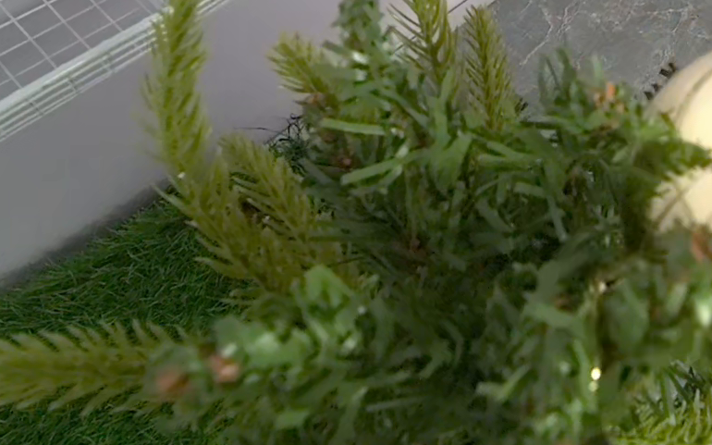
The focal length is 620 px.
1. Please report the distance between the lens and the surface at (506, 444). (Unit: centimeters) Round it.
8
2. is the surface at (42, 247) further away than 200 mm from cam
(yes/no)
Yes
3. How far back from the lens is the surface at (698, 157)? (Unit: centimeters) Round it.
7
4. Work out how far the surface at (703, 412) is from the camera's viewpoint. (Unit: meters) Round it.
0.17
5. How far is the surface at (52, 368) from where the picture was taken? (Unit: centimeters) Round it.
14
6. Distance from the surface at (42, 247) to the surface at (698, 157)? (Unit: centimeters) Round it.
52
